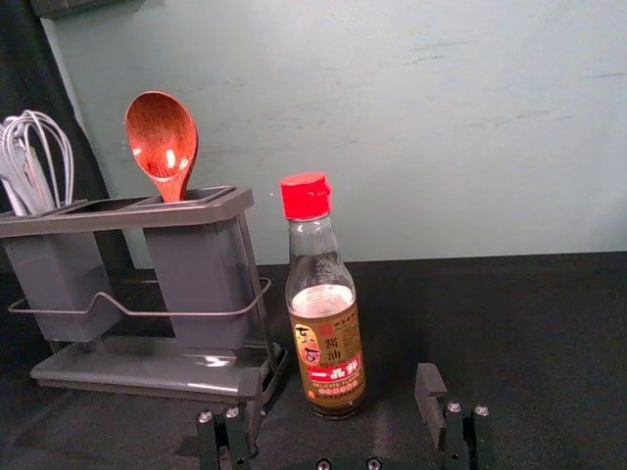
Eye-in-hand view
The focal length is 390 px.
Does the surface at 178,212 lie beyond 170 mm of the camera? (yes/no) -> Yes
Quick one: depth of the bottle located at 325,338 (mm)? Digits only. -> 255
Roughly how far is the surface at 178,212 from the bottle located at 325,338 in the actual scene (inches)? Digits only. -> 5.1
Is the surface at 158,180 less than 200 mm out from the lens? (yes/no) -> No
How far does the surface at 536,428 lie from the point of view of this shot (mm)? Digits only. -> 254
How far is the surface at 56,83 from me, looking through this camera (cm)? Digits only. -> 85.2
